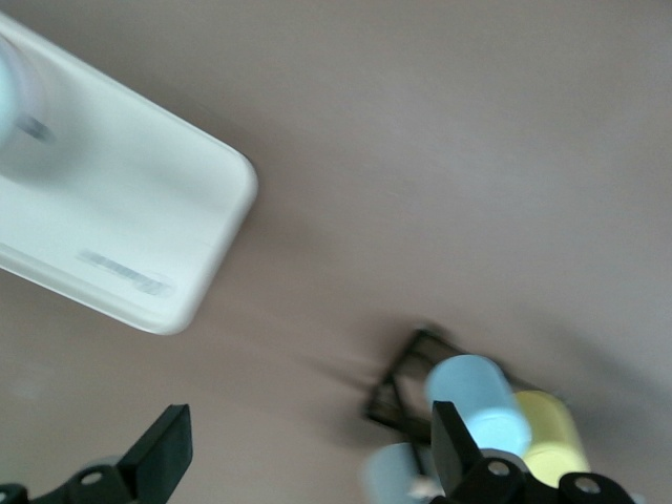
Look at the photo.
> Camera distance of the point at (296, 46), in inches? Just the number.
14.6
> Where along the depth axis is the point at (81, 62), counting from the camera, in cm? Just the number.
36.1
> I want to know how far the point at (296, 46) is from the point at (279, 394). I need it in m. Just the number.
0.380
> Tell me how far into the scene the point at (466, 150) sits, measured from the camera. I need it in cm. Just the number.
41.2
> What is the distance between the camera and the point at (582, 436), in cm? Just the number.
54.3
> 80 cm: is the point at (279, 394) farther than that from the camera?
no
